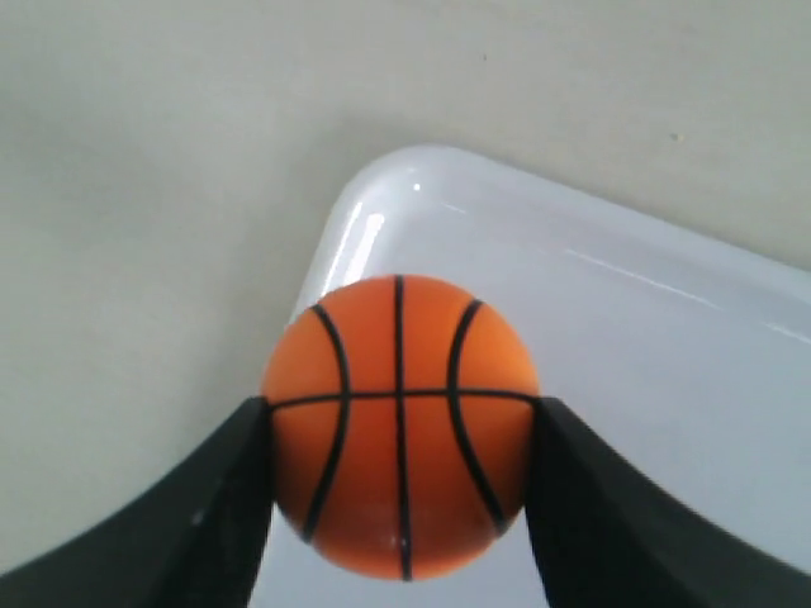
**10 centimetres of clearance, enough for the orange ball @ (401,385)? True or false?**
True

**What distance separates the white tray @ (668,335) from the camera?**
177 millimetres

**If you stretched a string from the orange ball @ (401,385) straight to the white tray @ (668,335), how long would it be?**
104 millimetres

